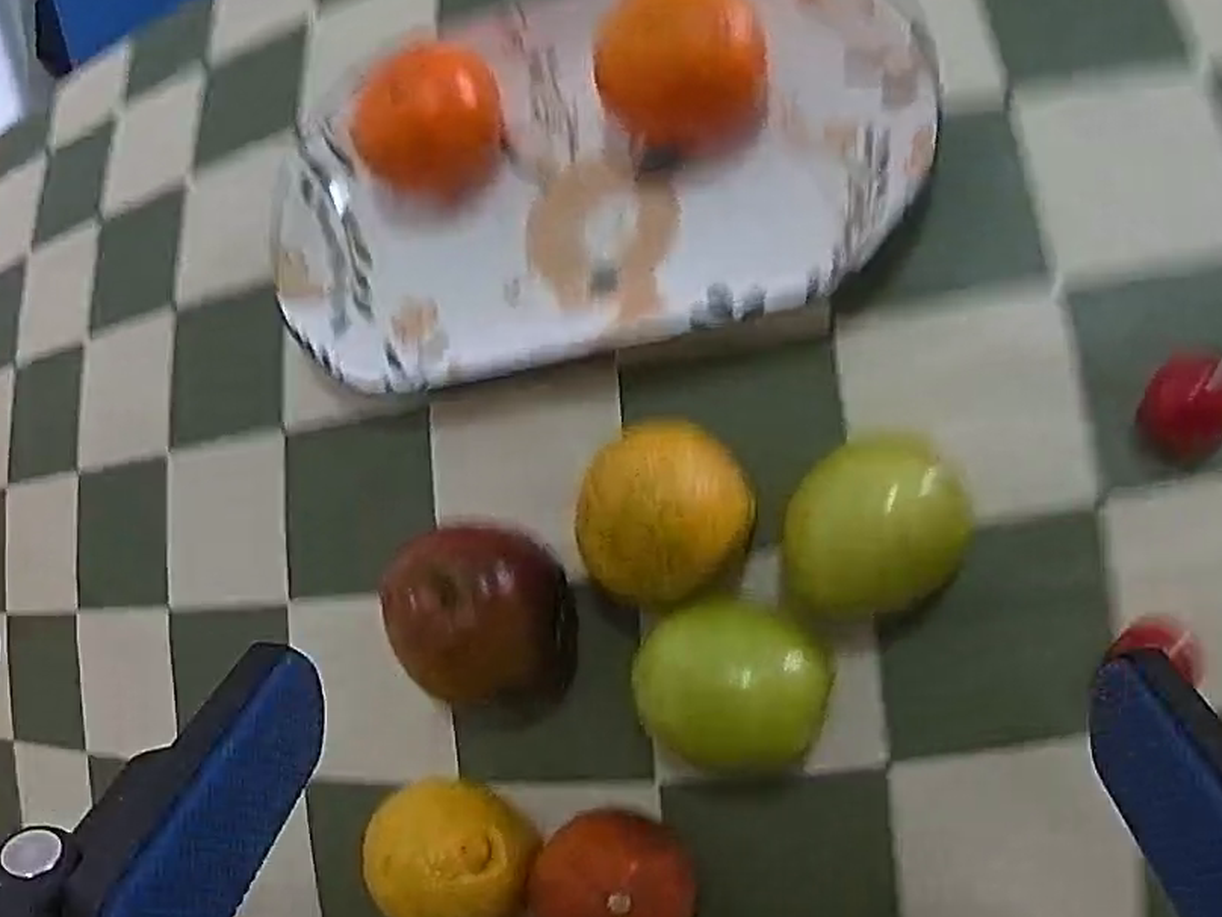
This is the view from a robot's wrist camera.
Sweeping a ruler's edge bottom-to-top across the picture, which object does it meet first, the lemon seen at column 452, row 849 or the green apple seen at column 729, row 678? The lemon.
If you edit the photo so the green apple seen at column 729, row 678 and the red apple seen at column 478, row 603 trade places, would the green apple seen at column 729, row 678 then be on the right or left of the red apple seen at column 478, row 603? Left.
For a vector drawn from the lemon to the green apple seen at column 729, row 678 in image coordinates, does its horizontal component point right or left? Right.
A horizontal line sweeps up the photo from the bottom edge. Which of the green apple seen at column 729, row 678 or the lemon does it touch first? The lemon.
